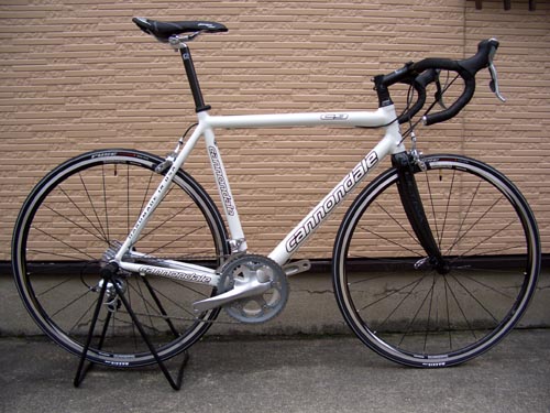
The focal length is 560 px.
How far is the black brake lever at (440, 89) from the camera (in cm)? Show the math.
Edges: (440, 70), (441, 108)
True size ≈ 12.7 cm
Apparent size = √((441 - 440)² + (108 - 70)²) = 38 px
Distance = focal length · true size / apparent size = 560 · 12.7 / 38 = 187.2 cm
